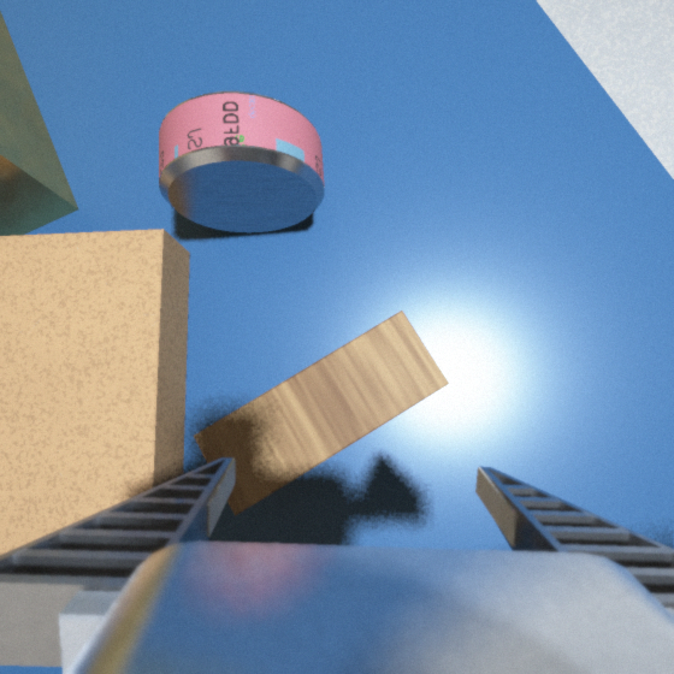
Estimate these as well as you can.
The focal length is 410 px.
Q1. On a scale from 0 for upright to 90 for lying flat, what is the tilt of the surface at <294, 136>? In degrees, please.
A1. 43 degrees

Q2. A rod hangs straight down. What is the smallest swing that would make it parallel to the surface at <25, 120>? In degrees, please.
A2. 0 degrees

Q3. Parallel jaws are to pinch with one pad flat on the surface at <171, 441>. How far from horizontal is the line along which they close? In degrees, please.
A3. 0 degrees

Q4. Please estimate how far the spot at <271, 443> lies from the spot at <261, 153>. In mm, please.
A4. 136 millimetres

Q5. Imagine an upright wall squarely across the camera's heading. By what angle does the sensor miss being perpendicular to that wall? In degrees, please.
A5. 9 degrees

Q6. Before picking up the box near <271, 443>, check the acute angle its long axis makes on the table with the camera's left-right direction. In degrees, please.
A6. 31 degrees

